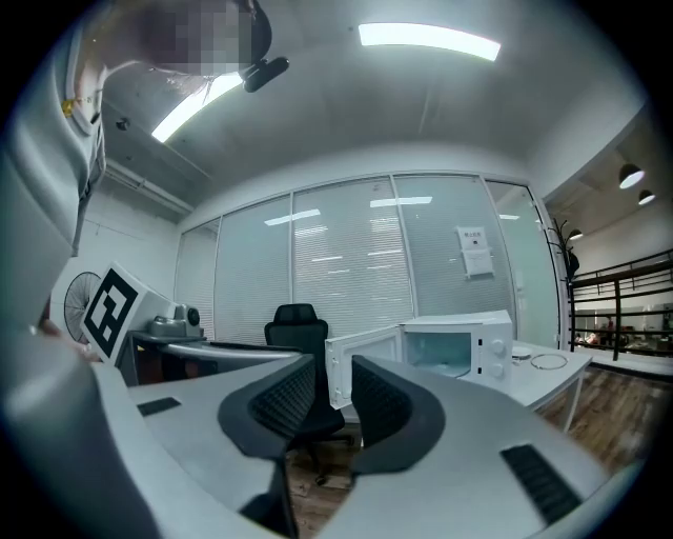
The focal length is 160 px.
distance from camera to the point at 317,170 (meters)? 1.61
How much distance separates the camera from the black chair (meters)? 1.21
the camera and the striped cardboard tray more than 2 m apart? No striped cardboard tray visible.
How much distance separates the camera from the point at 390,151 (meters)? 1.48
